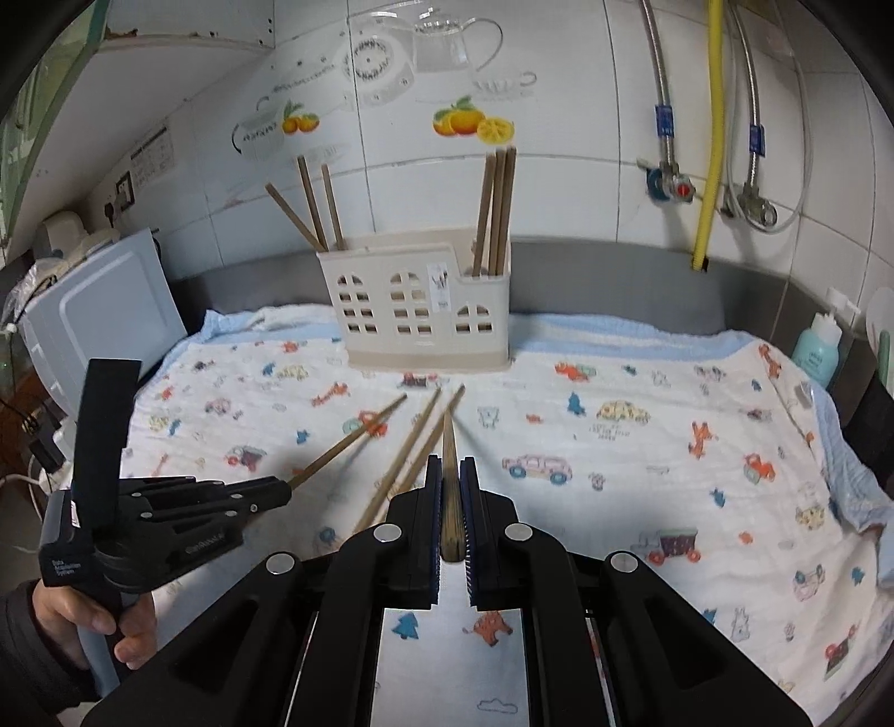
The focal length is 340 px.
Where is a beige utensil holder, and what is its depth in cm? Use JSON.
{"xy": [408, 311], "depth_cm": 34.2}
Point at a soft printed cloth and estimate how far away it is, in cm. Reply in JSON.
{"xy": [690, 453], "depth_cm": 24.6}
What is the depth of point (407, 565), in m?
0.072
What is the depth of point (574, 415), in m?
0.304
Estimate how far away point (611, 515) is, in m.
0.217
